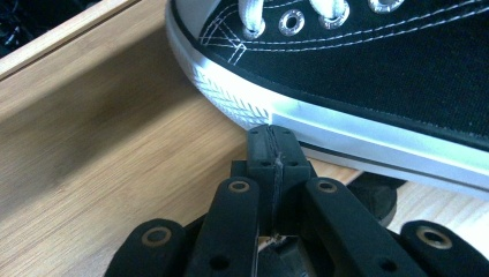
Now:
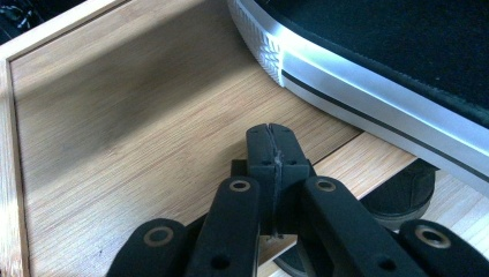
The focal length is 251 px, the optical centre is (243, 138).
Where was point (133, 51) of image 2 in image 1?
[86, 84]
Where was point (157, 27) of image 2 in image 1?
[110, 58]
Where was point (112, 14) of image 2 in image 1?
[69, 46]
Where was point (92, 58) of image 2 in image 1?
[48, 92]
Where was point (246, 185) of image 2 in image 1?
on the gripper
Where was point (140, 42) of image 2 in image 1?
[93, 74]
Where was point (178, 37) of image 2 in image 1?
[129, 69]
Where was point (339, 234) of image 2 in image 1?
on the gripper
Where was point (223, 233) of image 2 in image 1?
on the gripper
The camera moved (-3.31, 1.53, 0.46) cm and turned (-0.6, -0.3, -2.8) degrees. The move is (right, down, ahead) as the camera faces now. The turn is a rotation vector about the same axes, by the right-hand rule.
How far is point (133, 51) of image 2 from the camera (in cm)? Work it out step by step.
Match in image 1: (86, 84)
Lens distortion: small
Without the rotation = (86, 84) rotated by (0.6, 0.3, 2.8) degrees = (90, 74)
Shift in x = 90 − 133 = -43 px
Pixels from centre = 90 − 243 = -153 px
Depth = (focal length × move right − pixels from centre × move ahead) / shift = (251 × (-3.31) − (-153) × 0.46) / (-43) = (-830.81 − (-70.38)) / (-43) = -760.43 / (-43) = 17.7 cm
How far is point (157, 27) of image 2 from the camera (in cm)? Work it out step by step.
Match in image 1: (110, 58)
Lens distortion: small
Without the rotation = (110, 58) rotated by (0.6, 0.3, 2.8) degrees = (115, 49)
Shift in x = 115 − 157 = -42 px
Pixels from centre = 115 − 243 = -128 px
Depth = (focal length × move right − pixels from centre × move ahead) / shift = (251 × (-3.31) − (-128) × 0.46) / (-42) = (-830.81 − (-58.88)) / (-42) = -771.93 / (-42) = 18.4 cm
